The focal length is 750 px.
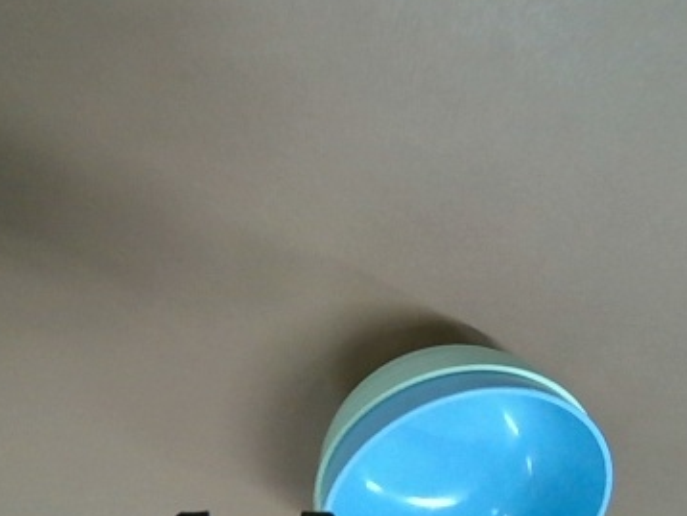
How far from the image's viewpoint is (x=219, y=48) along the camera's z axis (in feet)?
0.986

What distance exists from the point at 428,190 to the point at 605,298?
111 mm

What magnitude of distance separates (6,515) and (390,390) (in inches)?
8.60

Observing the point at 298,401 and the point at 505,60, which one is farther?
the point at 298,401

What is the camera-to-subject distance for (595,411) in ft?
1.325

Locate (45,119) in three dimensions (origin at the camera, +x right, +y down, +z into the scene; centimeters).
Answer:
(-12.3, -5.7, 30.1)

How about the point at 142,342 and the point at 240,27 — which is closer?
the point at 240,27

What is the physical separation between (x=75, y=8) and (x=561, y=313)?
0.860 ft

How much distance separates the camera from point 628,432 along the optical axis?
0.414m

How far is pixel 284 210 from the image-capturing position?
1.090 feet

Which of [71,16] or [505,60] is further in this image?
[505,60]

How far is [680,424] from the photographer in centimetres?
41.6

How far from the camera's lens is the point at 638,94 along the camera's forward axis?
335mm

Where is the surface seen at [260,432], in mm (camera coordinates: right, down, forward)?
(-43, 90, 378)

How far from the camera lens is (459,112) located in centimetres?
32.6

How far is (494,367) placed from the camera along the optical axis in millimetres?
328

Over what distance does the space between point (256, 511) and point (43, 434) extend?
0.120m

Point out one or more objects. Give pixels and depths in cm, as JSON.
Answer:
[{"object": "green bowl", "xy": [396, 384], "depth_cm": 32.4}, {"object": "blue bowl", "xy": [480, 499], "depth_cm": 38.0}]
